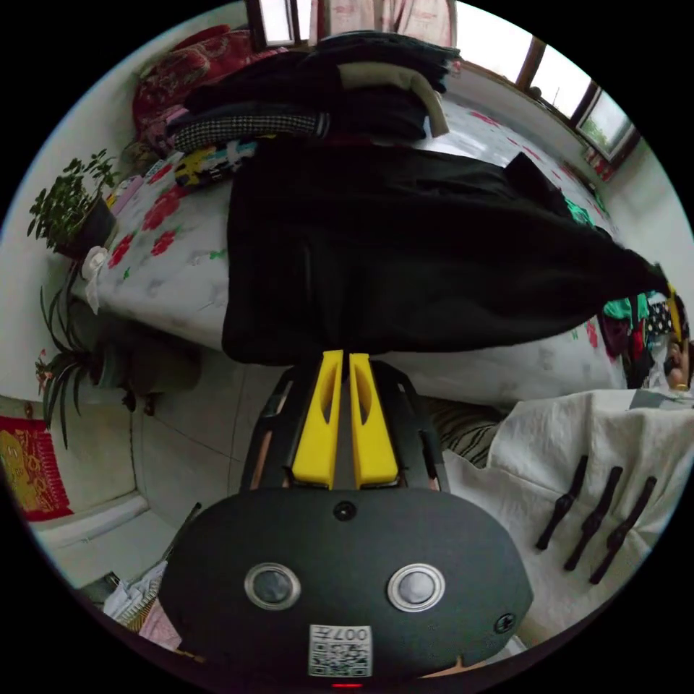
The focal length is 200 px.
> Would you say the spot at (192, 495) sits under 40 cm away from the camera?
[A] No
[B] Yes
[A]
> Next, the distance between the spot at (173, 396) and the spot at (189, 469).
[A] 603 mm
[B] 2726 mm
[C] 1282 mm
[A]
